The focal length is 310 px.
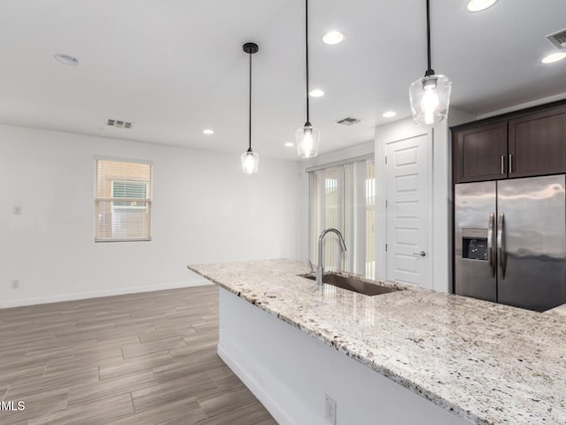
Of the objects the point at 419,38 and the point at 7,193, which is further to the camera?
the point at 7,193

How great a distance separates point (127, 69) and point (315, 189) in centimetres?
460

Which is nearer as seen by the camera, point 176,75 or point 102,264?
point 176,75

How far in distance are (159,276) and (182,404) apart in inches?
143

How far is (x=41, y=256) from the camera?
4.52 m

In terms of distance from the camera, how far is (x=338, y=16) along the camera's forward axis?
200 cm

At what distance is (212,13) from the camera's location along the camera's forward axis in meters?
1.96

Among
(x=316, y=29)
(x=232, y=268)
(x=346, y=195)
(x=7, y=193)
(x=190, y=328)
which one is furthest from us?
(x=346, y=195)

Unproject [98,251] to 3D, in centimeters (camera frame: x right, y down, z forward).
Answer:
(-301, 64, 496)

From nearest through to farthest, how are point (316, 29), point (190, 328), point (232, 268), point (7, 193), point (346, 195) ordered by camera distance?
1. point (316, 29)
2. point (232, 268)
3. point (190, 328)
4. point (7, 193)
5. point (346, 195)

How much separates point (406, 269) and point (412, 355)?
322cm

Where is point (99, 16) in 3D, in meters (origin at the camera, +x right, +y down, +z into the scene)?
(-1.19, -1.27, 1.97)

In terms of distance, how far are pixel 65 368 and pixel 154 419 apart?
1.21 metres

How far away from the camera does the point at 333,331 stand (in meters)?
1.21

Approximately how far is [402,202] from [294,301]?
289cm

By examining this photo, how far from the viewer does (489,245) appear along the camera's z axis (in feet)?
10.4

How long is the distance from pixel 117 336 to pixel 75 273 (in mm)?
2091

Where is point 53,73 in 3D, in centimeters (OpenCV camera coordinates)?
(-207, -125, 272)

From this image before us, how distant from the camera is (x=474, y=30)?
85.1 inches

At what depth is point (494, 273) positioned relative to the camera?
318 cm

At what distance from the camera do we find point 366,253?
5409mm

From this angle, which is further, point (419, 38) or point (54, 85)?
point (54, 85)

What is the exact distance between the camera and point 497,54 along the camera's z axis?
2494 mm
